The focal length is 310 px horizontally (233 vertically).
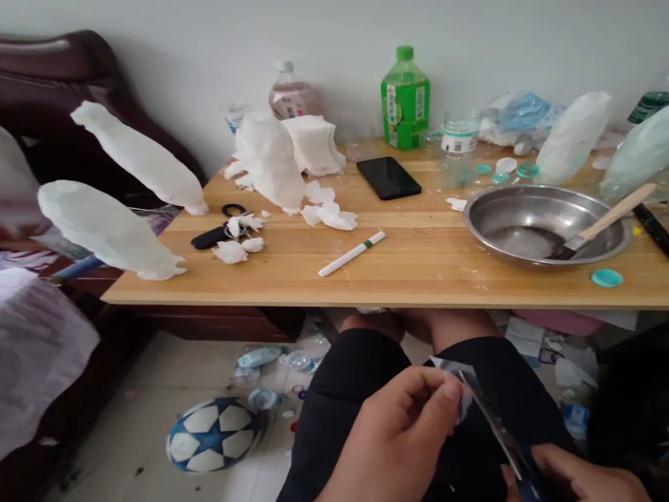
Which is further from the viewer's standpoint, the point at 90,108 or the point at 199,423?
the point at 199,423

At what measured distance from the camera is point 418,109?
23.30 inches

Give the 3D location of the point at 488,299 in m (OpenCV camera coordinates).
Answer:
(0.188, 0.078, 0.347)

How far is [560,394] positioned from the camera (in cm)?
77.4

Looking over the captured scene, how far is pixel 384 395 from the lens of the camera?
0.648 ft

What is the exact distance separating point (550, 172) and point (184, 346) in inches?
50.62

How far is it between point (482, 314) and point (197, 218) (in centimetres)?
55.9

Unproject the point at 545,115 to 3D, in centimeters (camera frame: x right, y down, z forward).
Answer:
(36.1, -30.8, 49.3)

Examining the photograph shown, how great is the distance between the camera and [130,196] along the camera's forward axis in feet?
3.393

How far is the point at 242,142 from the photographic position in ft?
1.357

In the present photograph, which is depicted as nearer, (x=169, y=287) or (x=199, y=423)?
(x=169, y=287)

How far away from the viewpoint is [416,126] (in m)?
0.615

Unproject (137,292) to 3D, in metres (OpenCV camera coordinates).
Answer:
(-0.254, 0.076, 0.461)

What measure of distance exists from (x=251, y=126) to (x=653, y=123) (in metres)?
0.496

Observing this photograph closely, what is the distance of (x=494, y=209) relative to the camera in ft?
1.379

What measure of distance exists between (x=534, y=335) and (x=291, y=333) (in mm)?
807

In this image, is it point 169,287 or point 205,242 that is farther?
point 205,242

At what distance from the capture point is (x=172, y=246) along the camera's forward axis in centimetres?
52.2

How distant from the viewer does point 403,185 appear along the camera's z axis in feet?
2.541

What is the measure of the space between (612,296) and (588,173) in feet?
1.191

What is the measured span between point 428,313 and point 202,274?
16.99 inches
